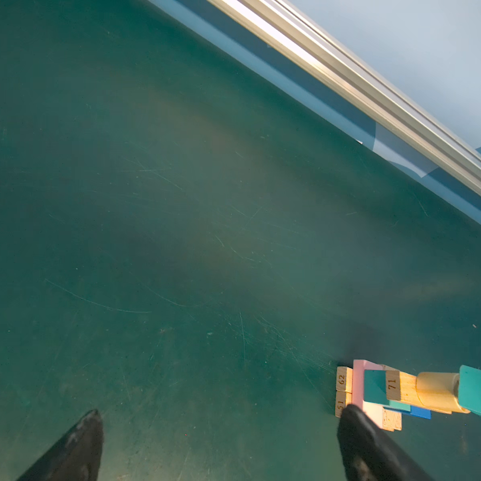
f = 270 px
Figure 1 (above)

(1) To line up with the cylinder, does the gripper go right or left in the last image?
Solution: Right.
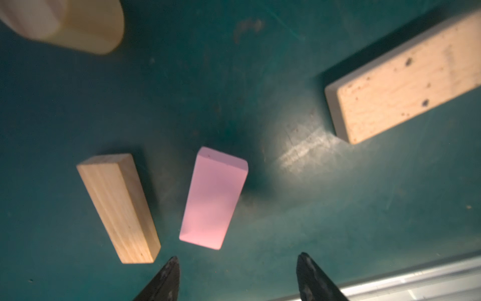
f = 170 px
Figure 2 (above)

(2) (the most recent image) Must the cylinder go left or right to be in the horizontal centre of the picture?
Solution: Right.
